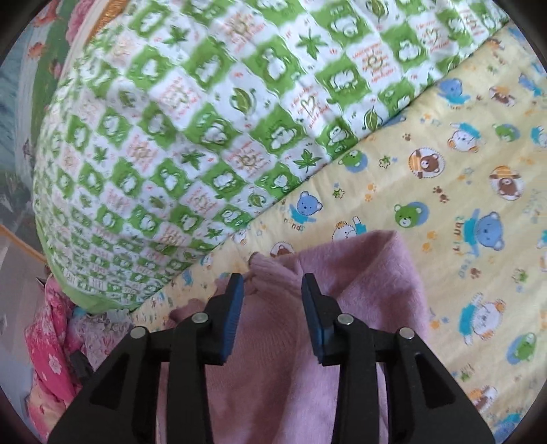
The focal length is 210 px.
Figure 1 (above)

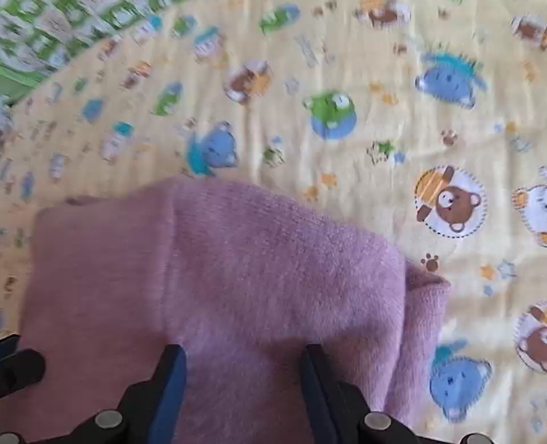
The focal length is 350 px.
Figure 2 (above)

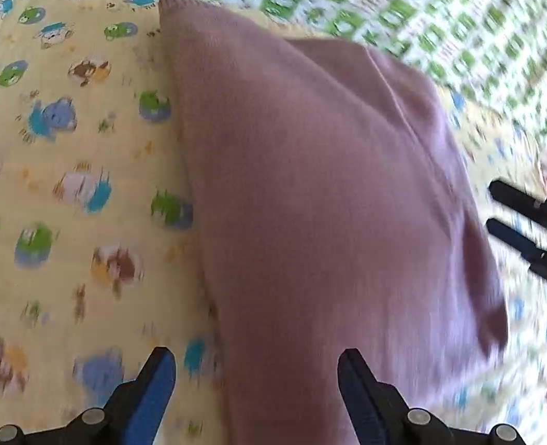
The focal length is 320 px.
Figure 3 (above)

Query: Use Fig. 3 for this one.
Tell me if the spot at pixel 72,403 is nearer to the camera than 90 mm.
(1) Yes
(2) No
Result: (2) No
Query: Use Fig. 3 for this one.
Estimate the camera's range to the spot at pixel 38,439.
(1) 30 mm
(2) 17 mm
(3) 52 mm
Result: (3) 52 mm
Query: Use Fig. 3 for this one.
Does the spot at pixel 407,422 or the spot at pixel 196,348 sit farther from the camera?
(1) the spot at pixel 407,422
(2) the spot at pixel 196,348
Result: (2) the spot at pixel 196,348
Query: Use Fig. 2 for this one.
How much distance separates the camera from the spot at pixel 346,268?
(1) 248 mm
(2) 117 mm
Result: (2) 117 mm
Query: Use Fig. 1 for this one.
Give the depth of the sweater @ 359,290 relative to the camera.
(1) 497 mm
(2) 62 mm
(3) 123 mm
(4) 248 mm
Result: (3) 123 mm
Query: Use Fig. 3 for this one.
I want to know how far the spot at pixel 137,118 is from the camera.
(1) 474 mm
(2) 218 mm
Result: (2) 218 mm
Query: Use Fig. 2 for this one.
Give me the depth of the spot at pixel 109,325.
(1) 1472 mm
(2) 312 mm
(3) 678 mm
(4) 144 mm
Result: (4) 144 mm
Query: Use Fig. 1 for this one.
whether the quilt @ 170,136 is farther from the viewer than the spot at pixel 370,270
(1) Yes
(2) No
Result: (1) Yes
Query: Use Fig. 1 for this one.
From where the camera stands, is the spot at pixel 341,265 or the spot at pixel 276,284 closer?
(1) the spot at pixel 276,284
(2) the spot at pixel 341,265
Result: (2) the spot at pixel 341,265
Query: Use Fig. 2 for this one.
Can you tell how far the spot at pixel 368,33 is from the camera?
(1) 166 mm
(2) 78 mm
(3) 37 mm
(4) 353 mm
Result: (1) 166 mm
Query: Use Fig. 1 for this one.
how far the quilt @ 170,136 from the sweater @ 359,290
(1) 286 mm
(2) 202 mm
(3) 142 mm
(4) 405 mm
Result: (2) 202 mm
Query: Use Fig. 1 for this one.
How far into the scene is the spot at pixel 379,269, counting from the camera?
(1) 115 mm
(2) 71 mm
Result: (1) 115 mm
